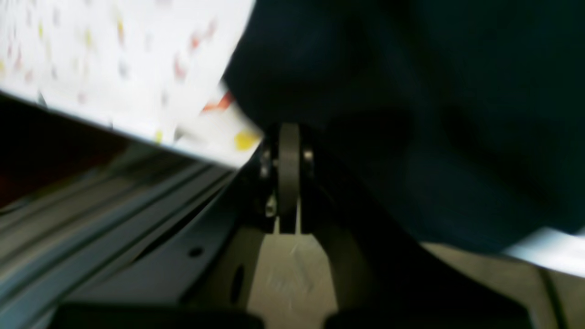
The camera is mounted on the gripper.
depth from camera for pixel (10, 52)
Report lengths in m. 0.182
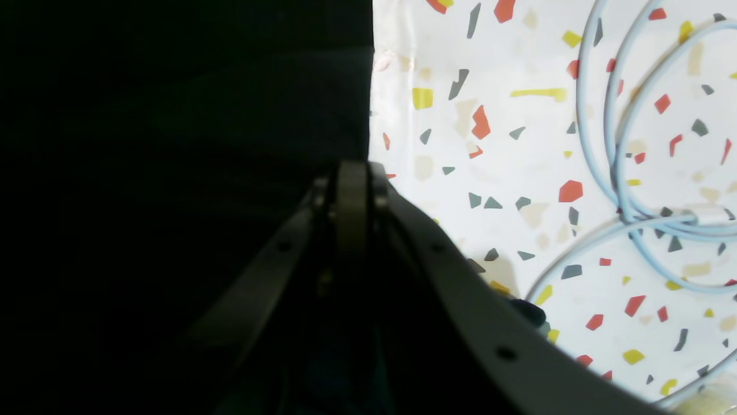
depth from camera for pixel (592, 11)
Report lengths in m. 0.187
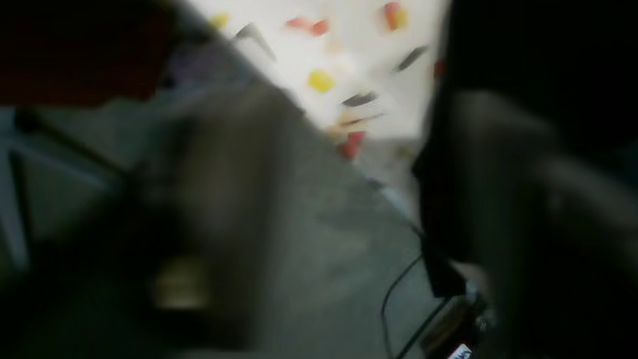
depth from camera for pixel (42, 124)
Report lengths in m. 1.438
